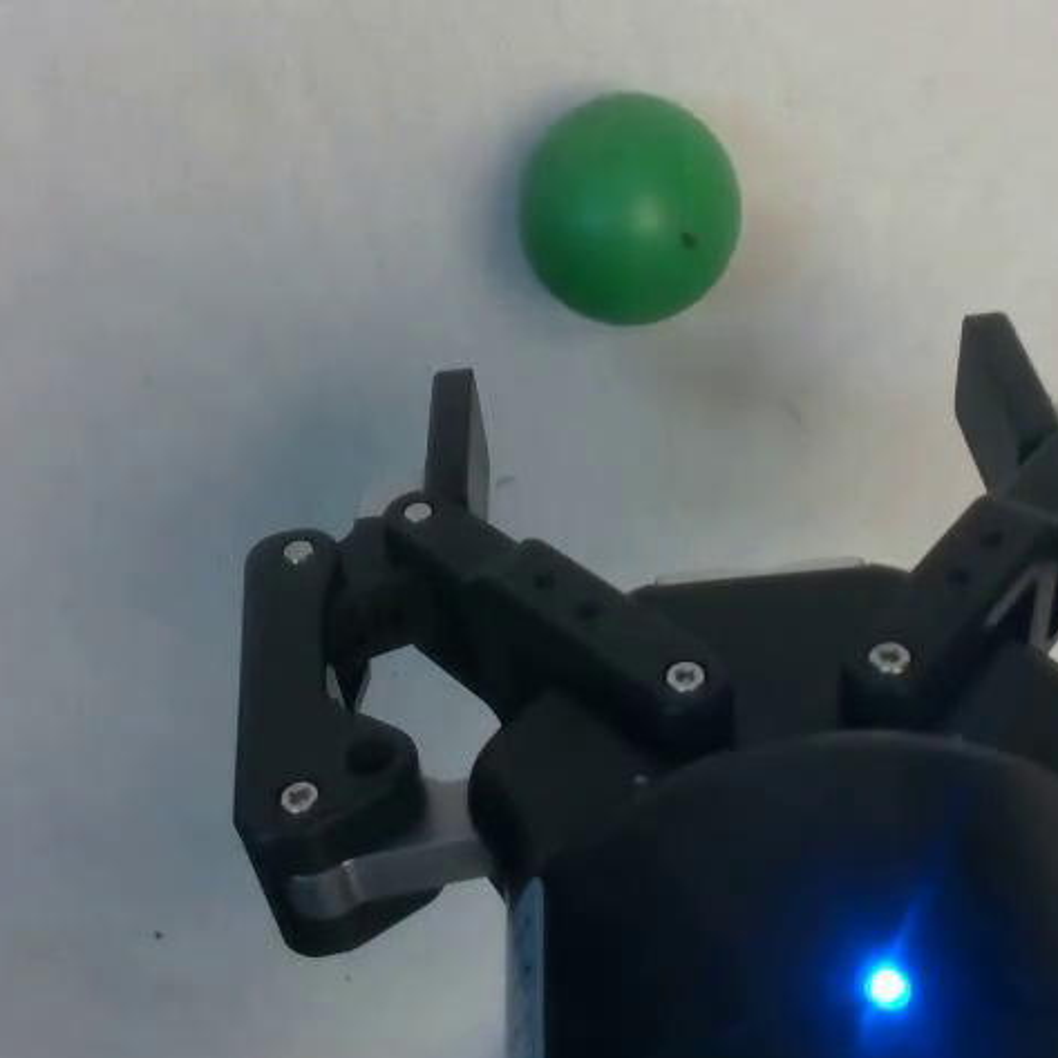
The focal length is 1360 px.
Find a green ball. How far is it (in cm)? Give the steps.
Location: (627, 184)
Edge pixels: (629, 95), (629, 323)
Size in the image = 323 - 95 = 228 px
True size ≈ 4.3 cm
Distance = focal length × true size / size in the image = 1360 × 4.3 / 228 = 25.6 cm
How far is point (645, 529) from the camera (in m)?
0.35
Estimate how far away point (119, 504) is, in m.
0.34
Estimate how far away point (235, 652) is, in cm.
37.7
